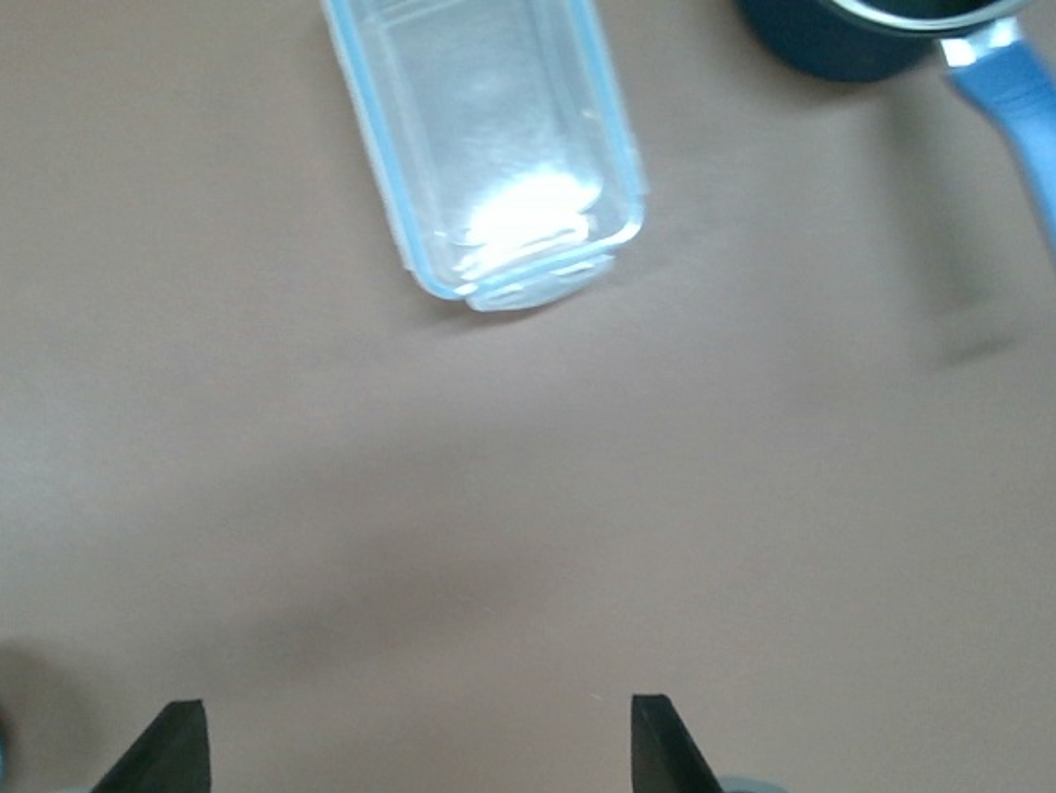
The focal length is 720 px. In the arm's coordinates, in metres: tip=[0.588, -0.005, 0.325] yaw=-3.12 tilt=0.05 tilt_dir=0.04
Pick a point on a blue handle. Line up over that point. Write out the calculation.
Blue handle: pixel (1017, 103)
Spot straight below the gripper: (472, 481)
Offset right in the image ≈ 0.286 m
Offset up in the image ≈ 0.209 m
Image right, in the arm's axes = (cos(yaw), sin(yaw)) = (cos(-3.12), sin(-3.12)) = (-1.000, -0.022)
Image up, in the arm's axes = (-sin(yaw), cos(yaw)) = (0.022, -1.000)
Move = offset right · image right + offset up · image up = 0.286 · (-1.000, -0.022) + 0.209 · (0.022, -1.000) = (-0.281, -0.215) m
Goal = tip + move = (0.588, -0.005) + (-0.281, -0.215) = (0.307, -0.220) m
Length of the move = √((-0.281)² + (-0.215)²) = 0.354 m
Lined up before moving (within 0.02 m)? 0.354 ≥ 0.02, so no
